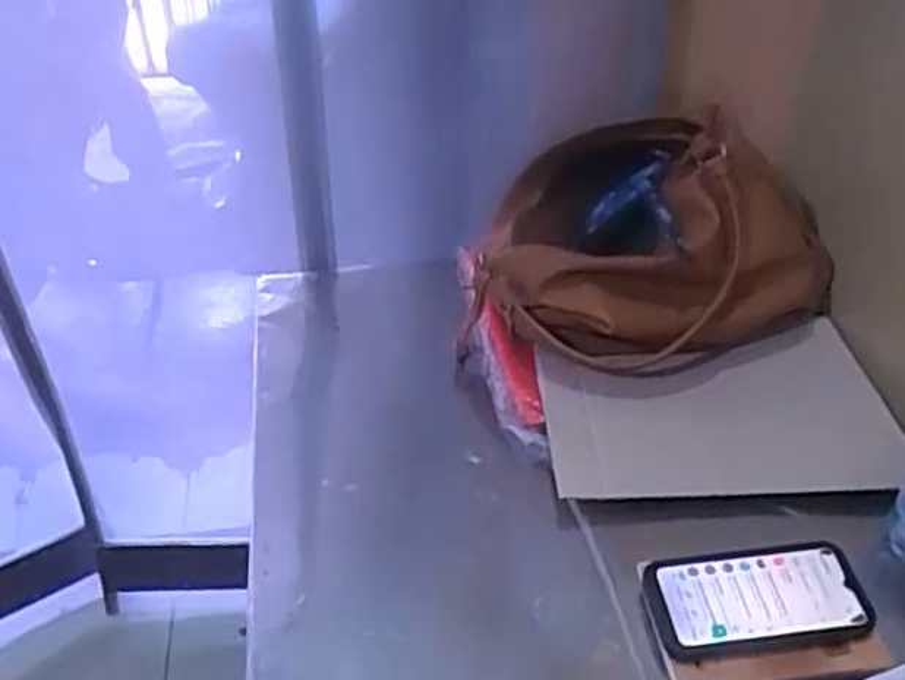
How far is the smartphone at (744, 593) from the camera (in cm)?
66.0
